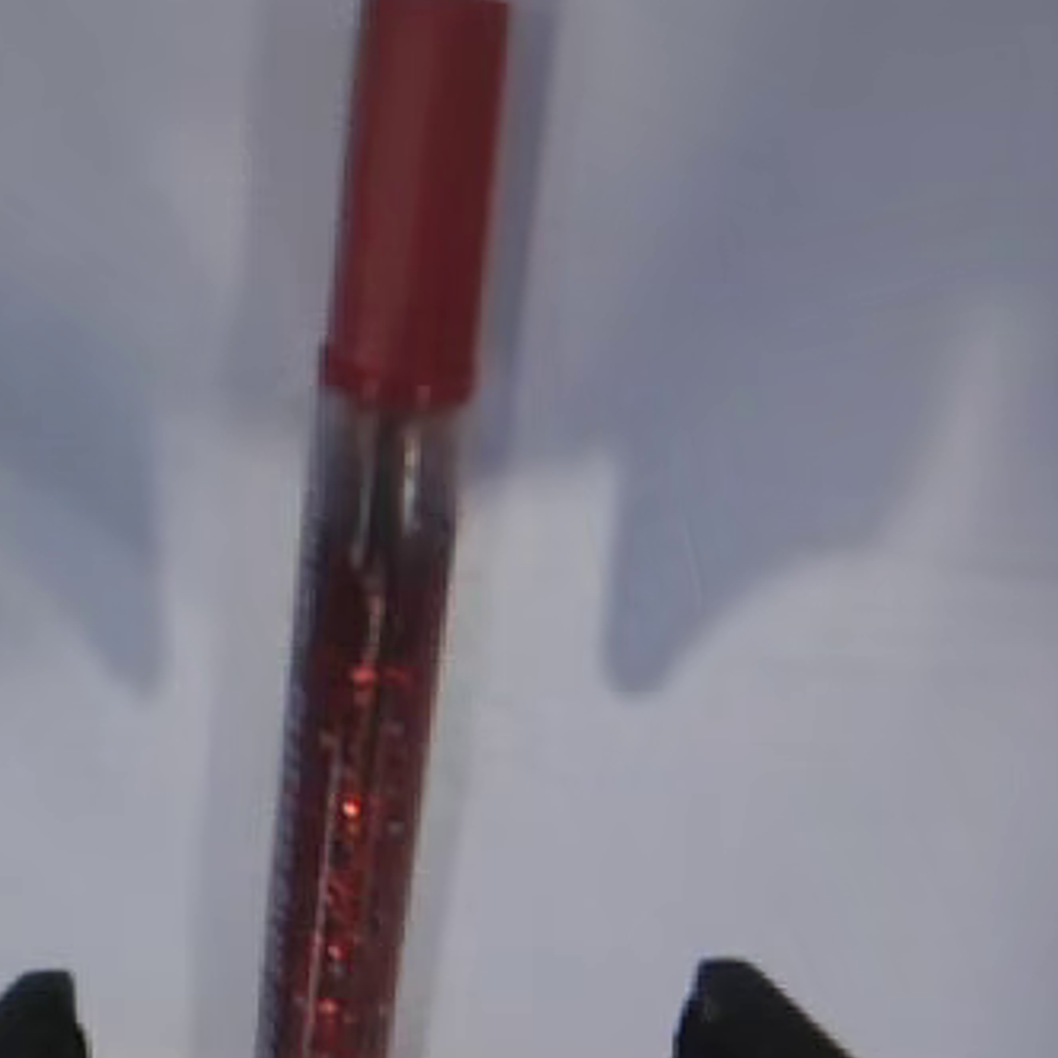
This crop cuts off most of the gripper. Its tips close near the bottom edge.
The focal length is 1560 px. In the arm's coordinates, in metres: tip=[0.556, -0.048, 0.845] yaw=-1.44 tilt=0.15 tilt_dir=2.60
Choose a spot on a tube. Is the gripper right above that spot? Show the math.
Tube: at (364, 712)
Spot straight below the gripper: (400, 753)
Gap right in the image: about -0.003 m
Gap up in the image: about 0.004 m
Image right, in the arm's axes = (cos(yaw), sin(yaw)) = (cos(-1.44), sin(-1.44)) = (0.130, -0.991)
Image up, in the arm's axes = (-sin(yaw), cos(yaw)) = (0.991, 0.130)
Move = gap right * image right + gap up * image up = -0.003 * (0.130, -0.991) + 0.004 * (0.991, 0.130) = (0.004, 0.003) m
Goal = tip + move = (0.556, -0.048) + (0.004, 0.003) = (0.560, -0.045) m
Length of the move = sqrt(0.004^2 + 0.003^2) = 0.005 m
Lined up (within 0.02 m)? 0.005 < 0.02, so yes
